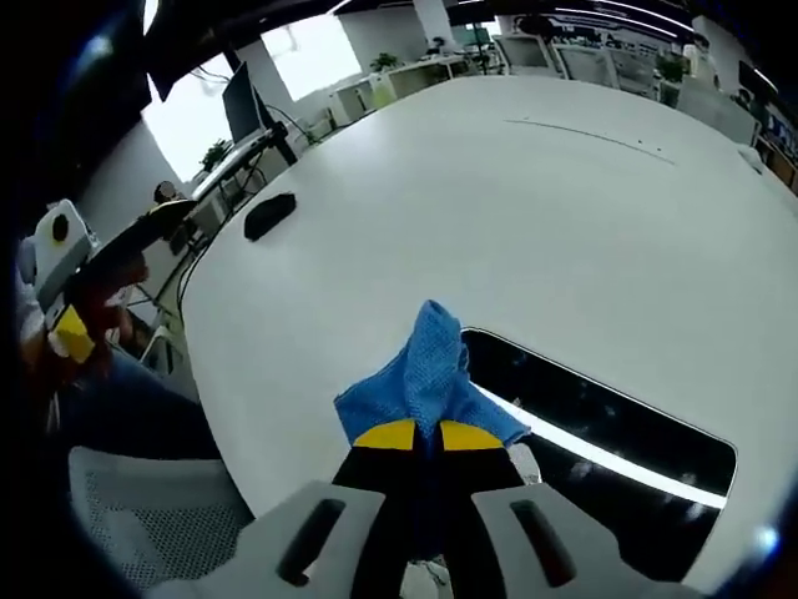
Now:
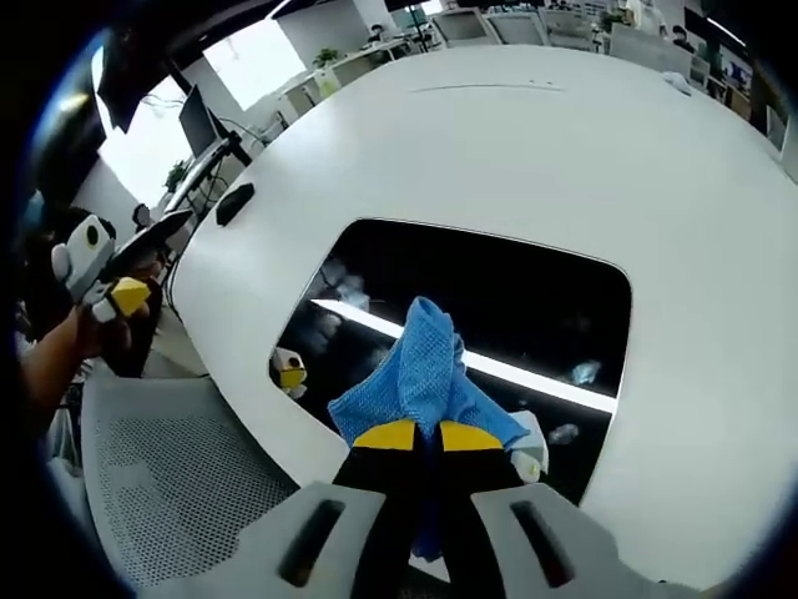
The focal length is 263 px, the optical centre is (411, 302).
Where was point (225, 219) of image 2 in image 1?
[255, 232]
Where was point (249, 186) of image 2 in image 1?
[290, 197]
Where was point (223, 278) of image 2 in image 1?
[244, 327]
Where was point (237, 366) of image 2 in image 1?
[264, 478]
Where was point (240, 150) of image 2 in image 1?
[284, 145]
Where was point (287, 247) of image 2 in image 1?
[343, 327]
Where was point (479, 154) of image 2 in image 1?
[620, 254]
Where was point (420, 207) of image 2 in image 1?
[560, 334]
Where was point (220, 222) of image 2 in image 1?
[248, 235]
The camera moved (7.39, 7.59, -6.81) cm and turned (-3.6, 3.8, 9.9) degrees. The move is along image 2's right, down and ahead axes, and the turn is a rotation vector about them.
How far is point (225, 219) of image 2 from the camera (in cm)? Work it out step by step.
Match in image 1: (255, 232)
Lens distortion: too large to triangulate
Depth by eye ≈ 39.1 cm
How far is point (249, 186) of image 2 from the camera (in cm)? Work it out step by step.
Match in image 1: (290, 197)
Lens distortion: too large to triangulate
Depth by eye ≈ 39.9 cm
